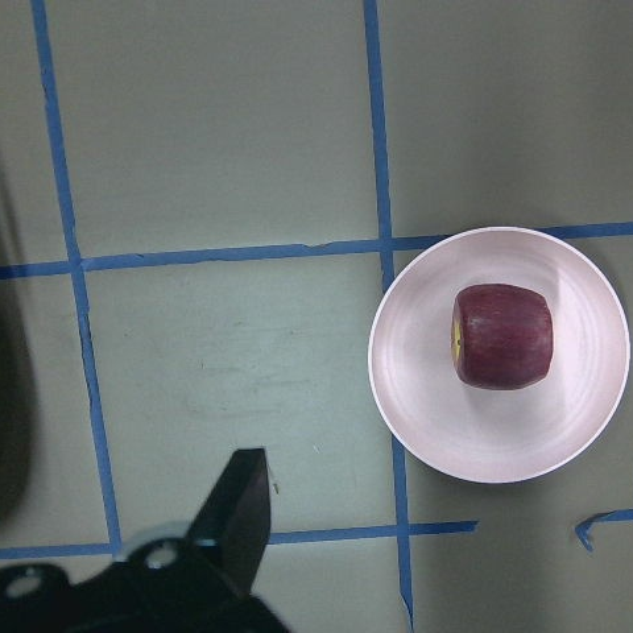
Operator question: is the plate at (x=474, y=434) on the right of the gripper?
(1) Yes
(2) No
1
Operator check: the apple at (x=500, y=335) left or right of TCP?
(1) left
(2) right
2
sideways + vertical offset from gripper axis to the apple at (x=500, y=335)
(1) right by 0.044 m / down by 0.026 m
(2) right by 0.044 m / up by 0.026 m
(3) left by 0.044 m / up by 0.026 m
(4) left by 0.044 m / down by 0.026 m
1
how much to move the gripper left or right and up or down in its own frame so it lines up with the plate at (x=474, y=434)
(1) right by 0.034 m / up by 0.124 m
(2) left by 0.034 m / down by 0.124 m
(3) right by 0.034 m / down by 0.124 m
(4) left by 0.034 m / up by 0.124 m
3
